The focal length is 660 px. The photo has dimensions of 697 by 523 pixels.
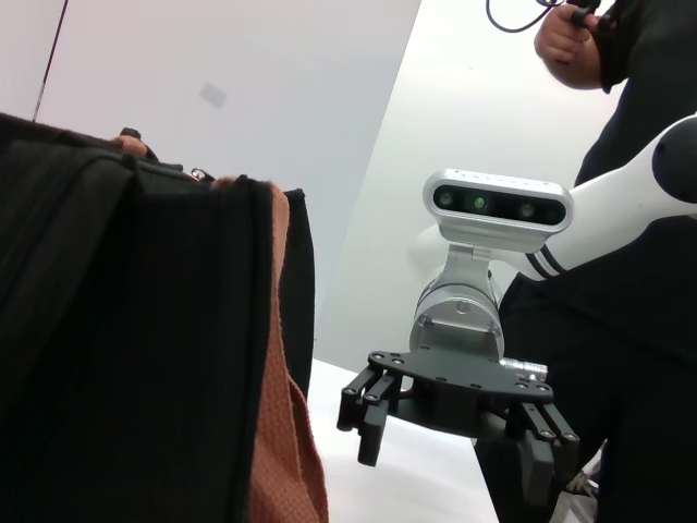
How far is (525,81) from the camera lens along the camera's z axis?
1.808m

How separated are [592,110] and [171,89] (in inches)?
53.29

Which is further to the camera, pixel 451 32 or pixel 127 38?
pixel 451 32

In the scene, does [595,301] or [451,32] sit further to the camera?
[451,32]

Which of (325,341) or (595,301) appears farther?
(325,341)

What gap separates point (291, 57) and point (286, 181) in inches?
5.90

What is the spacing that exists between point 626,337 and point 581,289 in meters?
0.087

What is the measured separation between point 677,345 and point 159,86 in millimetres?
726

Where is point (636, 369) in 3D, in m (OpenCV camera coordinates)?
(0.402, 0.144, 0.913)

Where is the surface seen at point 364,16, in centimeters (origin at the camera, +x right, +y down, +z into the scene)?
(2.8, -29.8, 80.2)

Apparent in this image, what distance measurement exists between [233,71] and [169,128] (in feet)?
0.348

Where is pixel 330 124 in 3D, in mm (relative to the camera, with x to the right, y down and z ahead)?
(-13, -174, 827)

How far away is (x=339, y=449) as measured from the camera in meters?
0.650

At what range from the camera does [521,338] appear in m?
1.013

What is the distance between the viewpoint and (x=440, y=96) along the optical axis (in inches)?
71.69

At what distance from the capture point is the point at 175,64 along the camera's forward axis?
2.671ft

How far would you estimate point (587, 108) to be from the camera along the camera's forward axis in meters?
1.816

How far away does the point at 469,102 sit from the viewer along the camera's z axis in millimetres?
1822

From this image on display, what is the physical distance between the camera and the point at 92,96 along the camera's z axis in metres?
0.822

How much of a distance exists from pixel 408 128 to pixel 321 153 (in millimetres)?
1062

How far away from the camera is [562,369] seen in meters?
0.955
